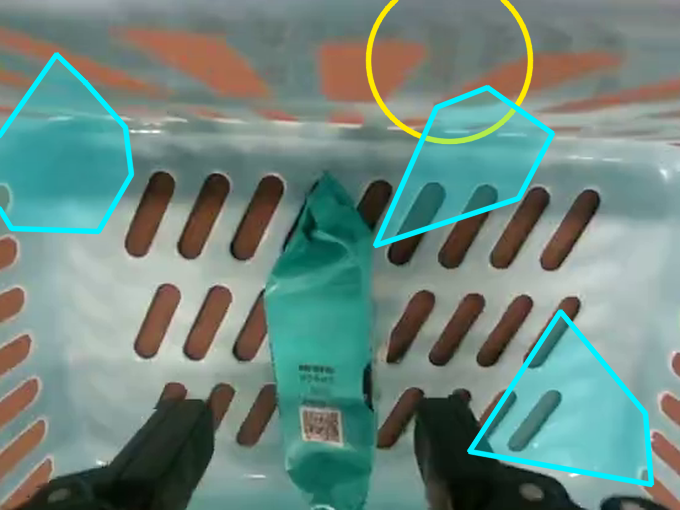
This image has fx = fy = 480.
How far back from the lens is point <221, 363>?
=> 21.4 cm
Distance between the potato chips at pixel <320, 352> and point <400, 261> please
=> 6.1 cm
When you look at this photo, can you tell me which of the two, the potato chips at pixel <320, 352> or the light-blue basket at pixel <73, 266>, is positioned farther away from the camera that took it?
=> the light-blue basket
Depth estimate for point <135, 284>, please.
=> 20.4 cm
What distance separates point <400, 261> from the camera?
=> 20.4 cm
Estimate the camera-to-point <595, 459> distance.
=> 23.0 cm
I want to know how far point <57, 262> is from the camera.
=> 19.8 cm
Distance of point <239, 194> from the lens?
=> 19.4 cm
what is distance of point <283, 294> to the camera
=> 15.9 cm
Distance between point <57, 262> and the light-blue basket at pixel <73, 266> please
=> 0.6 cm
